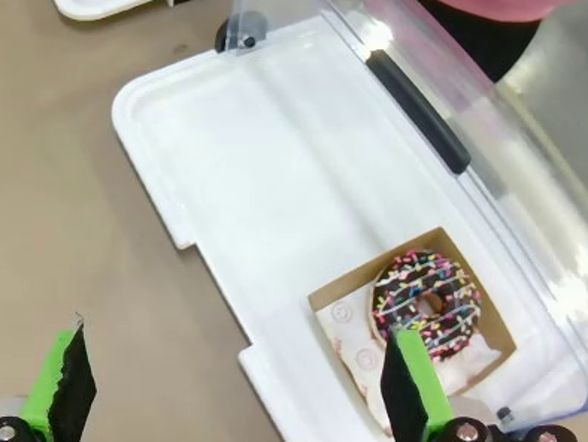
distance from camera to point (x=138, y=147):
0.47 metres
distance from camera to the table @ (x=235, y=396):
0.42 metres
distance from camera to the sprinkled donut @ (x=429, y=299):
0.43 metres
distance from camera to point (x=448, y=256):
0.46 metres
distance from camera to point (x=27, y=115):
0.49 metres
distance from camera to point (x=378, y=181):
0.51 metres
